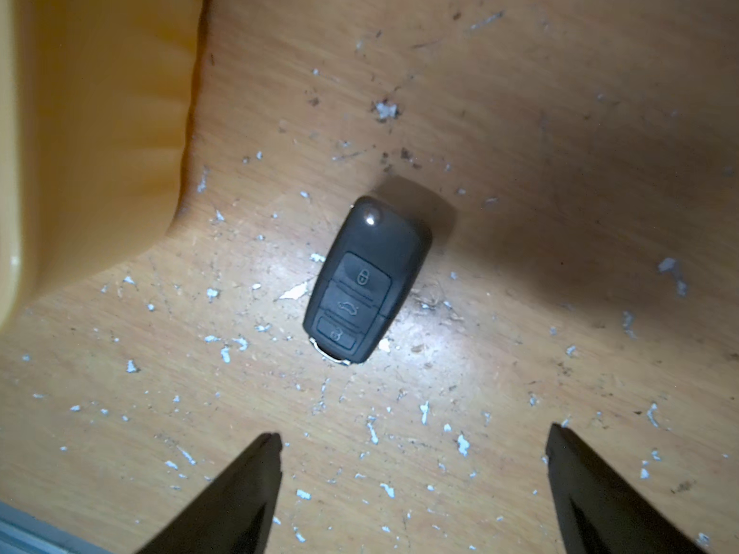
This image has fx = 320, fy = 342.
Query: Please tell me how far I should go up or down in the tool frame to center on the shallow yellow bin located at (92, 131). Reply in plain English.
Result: It's 8.0 centimetres up in the gripper's frame.
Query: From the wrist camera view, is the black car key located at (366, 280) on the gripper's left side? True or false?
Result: true
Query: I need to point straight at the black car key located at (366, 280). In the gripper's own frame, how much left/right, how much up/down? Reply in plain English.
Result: The gripper should go 1.5 centimetres left and 3.1 centimetres up.
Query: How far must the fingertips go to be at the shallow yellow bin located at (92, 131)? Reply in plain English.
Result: Looks like 11.6 centimetres.
